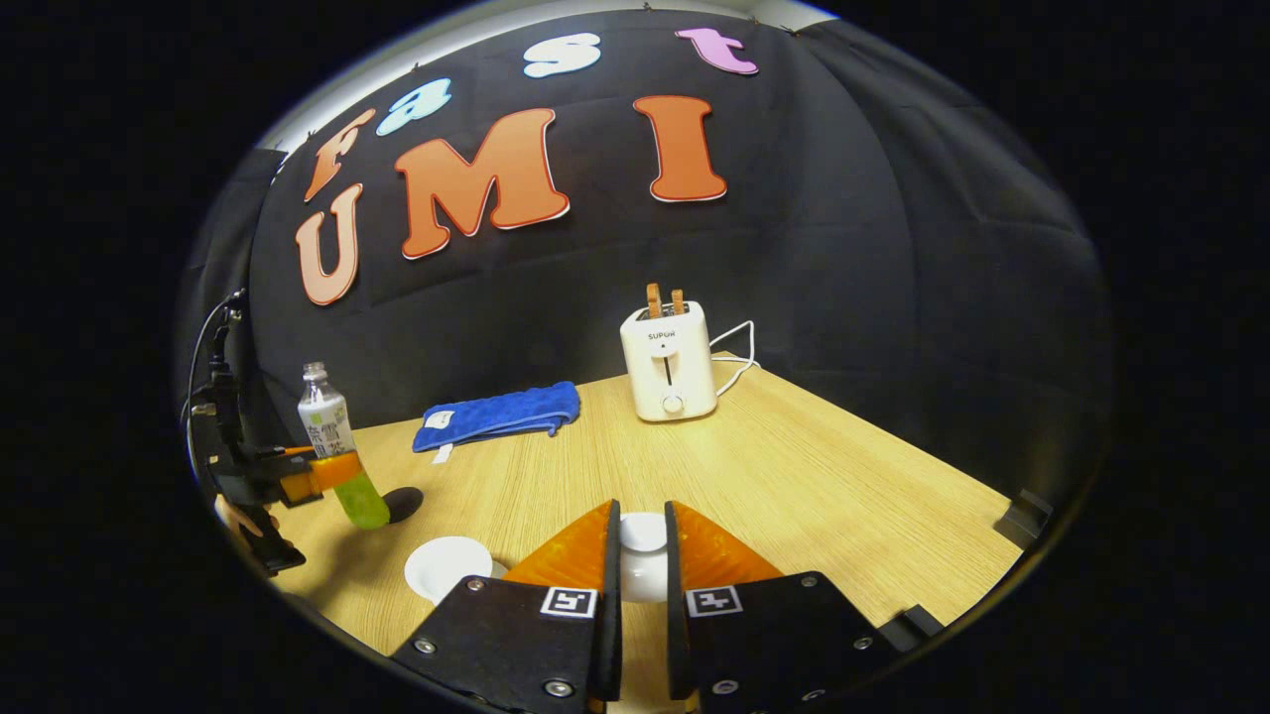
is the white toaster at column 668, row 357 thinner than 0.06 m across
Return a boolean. False
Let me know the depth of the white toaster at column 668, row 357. Maybe 0.432 m.
